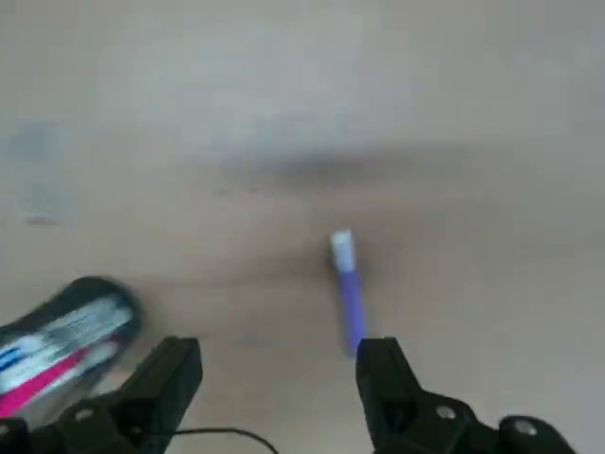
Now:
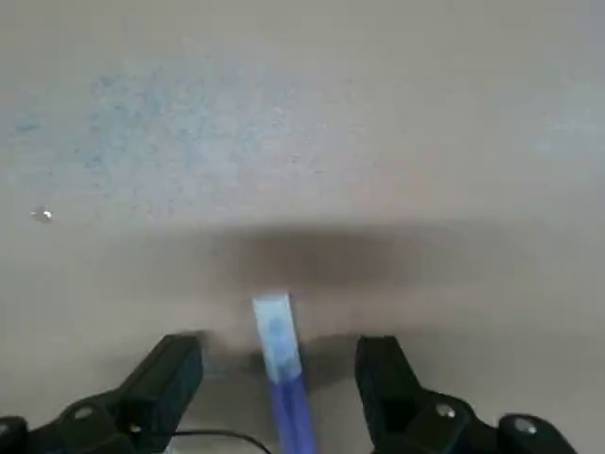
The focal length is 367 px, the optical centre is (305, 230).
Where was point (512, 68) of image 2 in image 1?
[474, 114]
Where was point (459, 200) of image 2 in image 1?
[441, 184]
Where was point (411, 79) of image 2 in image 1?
[419, 121]
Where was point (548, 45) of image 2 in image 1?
[494, 101]
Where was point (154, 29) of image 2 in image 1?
[285, 96]
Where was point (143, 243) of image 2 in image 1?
[279, 206]
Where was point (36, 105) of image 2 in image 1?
[225, 137]
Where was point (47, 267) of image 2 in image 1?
[232, 218]
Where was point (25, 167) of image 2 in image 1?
[220, 169]
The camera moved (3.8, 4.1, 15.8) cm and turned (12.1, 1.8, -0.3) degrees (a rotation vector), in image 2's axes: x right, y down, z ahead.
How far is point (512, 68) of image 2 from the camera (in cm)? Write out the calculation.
Same point in image 1: (474, 114)
Lens distortion: small
With the camera's turn undone = (474, 114) rotated by (-12.1, -1.8, 0.3) degrees = (454, 197)
Parallax in y = 197 - 68 = 129 px
Pixels from centre = 197 - 230 = -33 px
Depth = (focal length * move down - pixels from centre * move ahead) / parallax = (367 * 4.1 - (-33) * 15.8) / 129 = (1504.7 - (-521.4)) / 129 = 2026.1 / 129 = 15.7 cm
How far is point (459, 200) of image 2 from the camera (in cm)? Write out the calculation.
Same point in image 1: (441, 184)
Lens distortion: small
With the camera's turn undone = (441, 184) rotated by (-12.1, -1.8, 0.3) degrees = (428, 263)
Parallax in y = 263 - 200 = 63 px
Pixels from centre = 263 - 230 = 33 px
Depth = (focal length * move down - pixels from centre * move ahead) / parallax = (367 * 4.1 - 33 * 15.8) / 63 = (1504.7 - 521.4) / 63 = 983.3 / 63 = 15.6 cm
